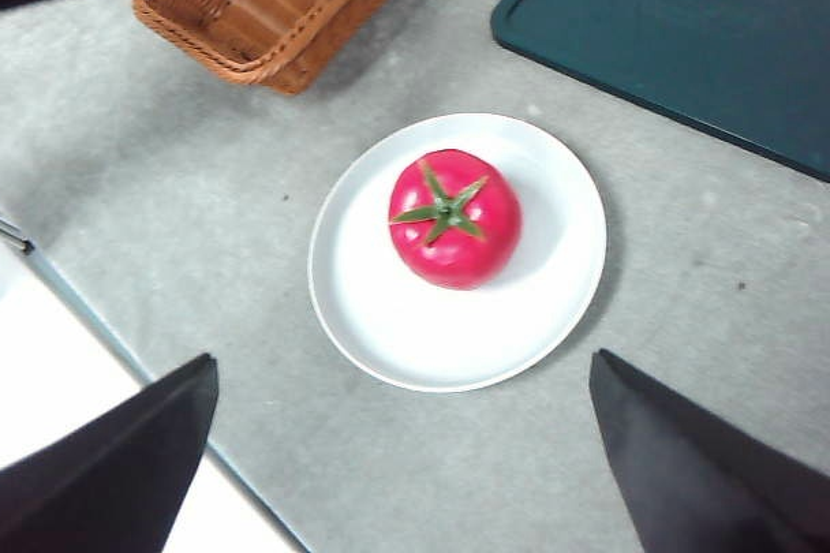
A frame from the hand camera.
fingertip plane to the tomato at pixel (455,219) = 209 millimetres
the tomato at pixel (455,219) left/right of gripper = right
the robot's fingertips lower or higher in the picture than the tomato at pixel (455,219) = lower
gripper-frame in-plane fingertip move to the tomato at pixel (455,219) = right: 28 millimetres; down: 47 millimetres
